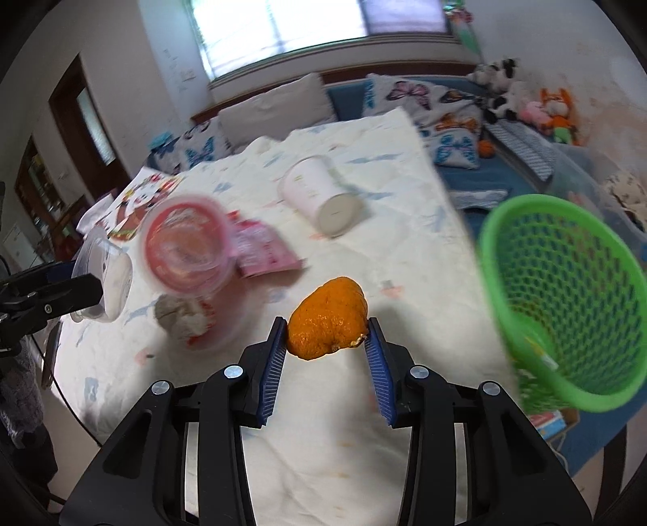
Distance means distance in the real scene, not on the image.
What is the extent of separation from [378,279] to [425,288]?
0.043 metres

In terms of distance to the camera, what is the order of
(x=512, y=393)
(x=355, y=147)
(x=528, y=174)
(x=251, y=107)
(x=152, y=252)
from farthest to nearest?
(x=251, y=107)
(x=528, y=174)
(x=355, y=147)
(x=152, y=252)
(x=512, y=393)

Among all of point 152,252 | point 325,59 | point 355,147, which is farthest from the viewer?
point 325,59

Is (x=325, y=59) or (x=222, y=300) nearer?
(x=222, y=300)

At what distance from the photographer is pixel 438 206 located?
0.268 metres

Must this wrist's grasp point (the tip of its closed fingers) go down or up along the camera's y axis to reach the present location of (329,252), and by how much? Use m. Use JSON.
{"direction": "up", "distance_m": 0.045}

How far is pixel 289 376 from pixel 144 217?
22.64 inches

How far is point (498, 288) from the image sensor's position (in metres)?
0.167

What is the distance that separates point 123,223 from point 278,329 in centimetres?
63.8

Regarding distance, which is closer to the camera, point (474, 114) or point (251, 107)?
point (474, 114)

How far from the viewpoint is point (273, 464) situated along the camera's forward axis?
0.127 m

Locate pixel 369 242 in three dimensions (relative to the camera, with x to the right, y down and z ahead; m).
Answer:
(0.045, -0.020, 0.255)

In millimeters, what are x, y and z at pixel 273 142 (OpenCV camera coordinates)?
(-134, -306, 581)

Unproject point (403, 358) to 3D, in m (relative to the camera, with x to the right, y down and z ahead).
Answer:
(0.031, 0.038, 0.089)

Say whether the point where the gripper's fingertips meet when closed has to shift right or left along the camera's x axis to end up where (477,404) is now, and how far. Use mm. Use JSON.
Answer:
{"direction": "right", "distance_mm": 49}

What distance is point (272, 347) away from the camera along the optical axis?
97mm

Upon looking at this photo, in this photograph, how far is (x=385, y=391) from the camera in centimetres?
7.8

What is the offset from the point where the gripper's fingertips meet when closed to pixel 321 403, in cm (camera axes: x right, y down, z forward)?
(-0.4, 6.4, 2.6)

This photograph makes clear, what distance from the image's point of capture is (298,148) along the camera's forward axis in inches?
19.77

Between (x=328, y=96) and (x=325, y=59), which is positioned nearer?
(x=328, y=96)

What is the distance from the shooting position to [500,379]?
130mm

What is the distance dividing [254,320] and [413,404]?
0.587 feet

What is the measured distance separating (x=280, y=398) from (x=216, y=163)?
24.90 inches

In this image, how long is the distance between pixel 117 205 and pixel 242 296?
0.593 m

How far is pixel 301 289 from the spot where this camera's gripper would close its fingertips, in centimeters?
10.7

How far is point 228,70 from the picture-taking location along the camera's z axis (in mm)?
1558

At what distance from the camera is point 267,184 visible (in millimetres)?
415
